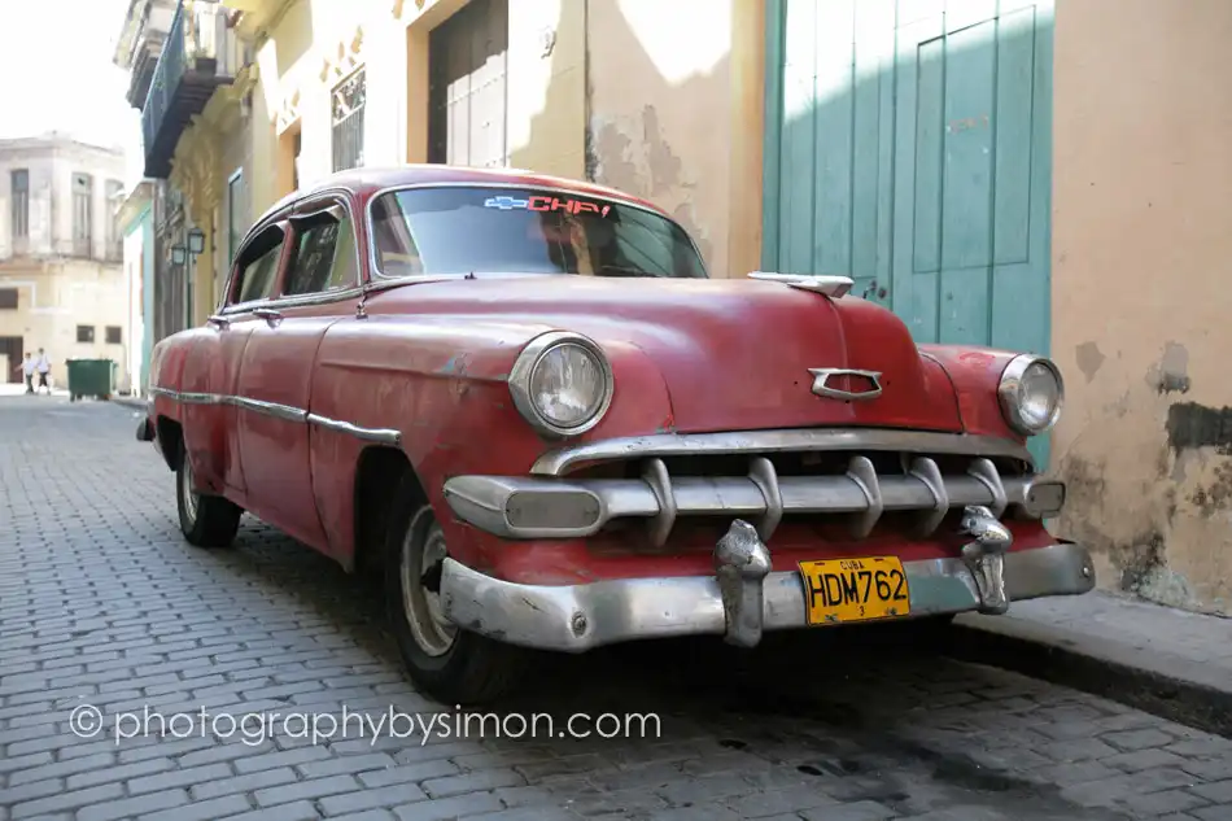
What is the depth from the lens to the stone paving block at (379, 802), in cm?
260.9
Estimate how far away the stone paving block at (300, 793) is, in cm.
265.0
